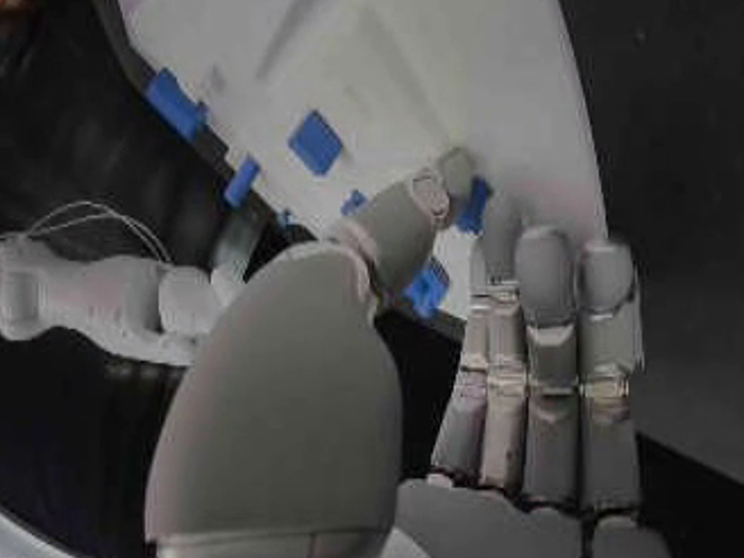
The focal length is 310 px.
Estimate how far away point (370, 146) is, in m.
0.13
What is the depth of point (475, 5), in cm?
6.3
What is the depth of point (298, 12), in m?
0.09
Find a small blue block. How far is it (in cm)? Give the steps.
Pixel: (311, 141)
Opposite edges: (299, 127), (331, 159)
Apparent size = √((331 - 299)² + (159 - 127)²) = 45 px
True size ≈ 2.0 cm
Distance = focal length · true size / apparent size = 310 · 2.0 / 45 = 13.8 cm
